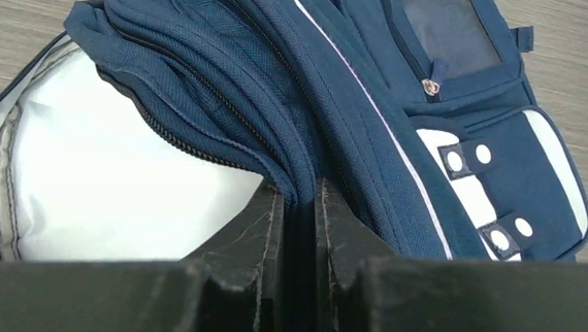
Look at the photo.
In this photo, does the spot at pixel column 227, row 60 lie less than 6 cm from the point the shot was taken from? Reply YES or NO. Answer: NO.
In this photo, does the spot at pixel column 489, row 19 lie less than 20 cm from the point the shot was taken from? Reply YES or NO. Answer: NO.
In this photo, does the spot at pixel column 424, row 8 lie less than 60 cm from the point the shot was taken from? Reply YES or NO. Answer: YES.
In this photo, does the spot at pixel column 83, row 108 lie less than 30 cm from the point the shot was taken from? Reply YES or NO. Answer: NO.
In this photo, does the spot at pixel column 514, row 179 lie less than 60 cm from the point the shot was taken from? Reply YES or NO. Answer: YES.
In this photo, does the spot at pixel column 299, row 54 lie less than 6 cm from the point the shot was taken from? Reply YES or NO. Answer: NO.
